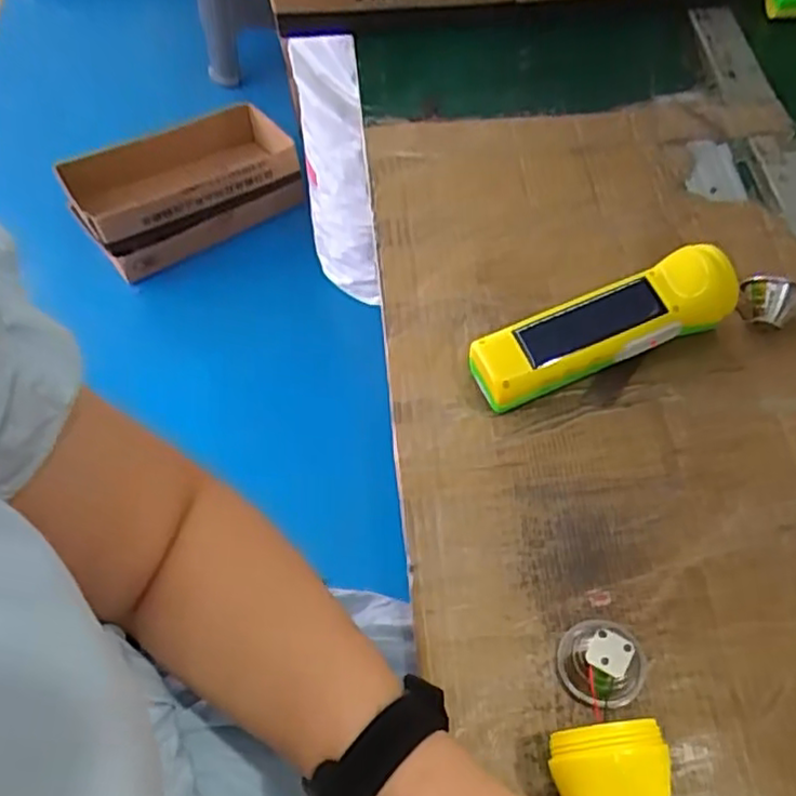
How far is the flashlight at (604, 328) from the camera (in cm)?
44.3
